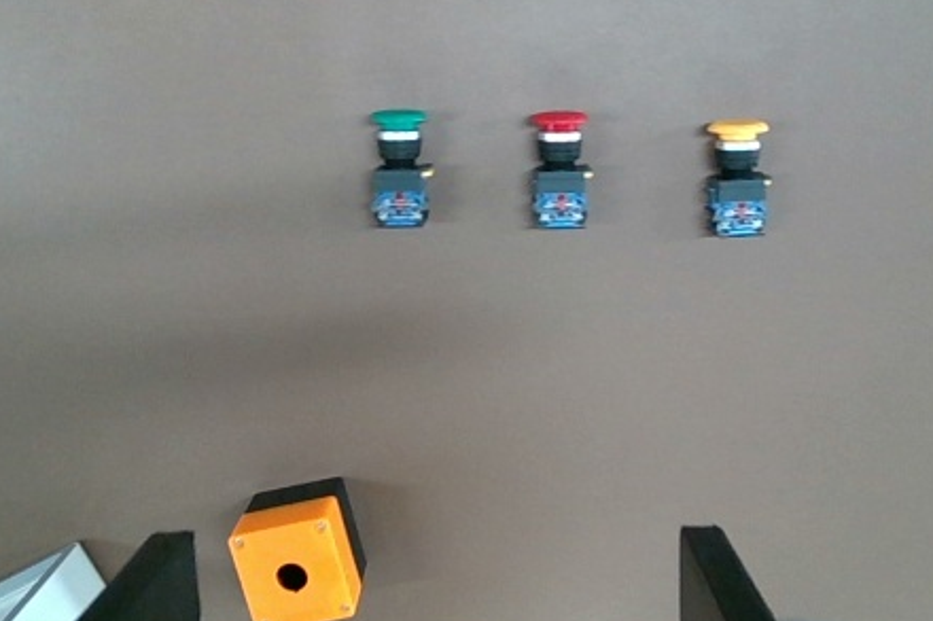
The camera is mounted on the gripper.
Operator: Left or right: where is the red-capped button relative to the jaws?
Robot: right
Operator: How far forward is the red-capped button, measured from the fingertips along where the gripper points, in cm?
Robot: 39.2 centimetres
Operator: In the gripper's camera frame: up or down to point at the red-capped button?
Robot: up
